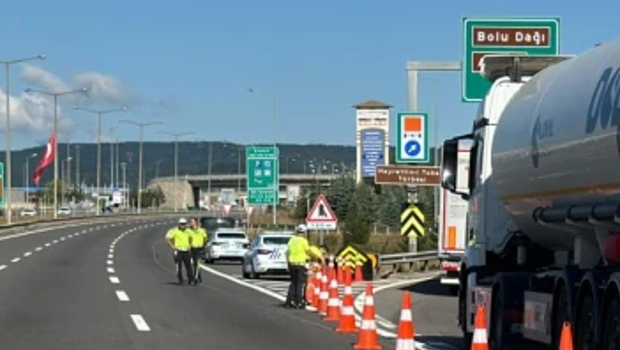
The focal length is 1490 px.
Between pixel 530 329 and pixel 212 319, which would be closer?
pixel 530 329

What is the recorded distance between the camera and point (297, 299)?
28.3m

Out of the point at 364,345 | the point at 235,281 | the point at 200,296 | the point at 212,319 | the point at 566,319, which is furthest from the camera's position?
the point at 235,281

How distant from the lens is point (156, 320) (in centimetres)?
2316

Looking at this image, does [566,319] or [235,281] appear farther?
[235,281]

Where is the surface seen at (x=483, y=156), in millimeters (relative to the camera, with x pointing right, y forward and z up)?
(2186, 18733, 237)

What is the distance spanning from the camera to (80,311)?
2495 cm

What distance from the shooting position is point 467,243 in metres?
19.7

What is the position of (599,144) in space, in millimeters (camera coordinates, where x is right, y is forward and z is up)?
(2542, 12953, 275)

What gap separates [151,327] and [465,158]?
215 inches

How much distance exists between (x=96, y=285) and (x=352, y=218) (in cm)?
2381

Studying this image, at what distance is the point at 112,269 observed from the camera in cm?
4494

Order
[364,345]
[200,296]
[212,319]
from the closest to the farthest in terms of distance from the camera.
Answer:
[364,345], [212,319], [200,296]

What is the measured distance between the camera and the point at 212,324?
2281 cm

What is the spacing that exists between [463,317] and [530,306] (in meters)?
3.42

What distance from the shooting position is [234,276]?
4488 cm

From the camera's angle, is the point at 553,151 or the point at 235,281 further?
the point at 235,281

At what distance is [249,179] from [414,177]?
2891cm

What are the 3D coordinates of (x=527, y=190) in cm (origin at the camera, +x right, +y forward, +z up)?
(234, 1591, -16)

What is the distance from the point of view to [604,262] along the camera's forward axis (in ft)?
45.0

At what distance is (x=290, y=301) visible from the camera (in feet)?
93.3

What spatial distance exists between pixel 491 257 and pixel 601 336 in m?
5.66

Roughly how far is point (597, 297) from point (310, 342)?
7.47 metres
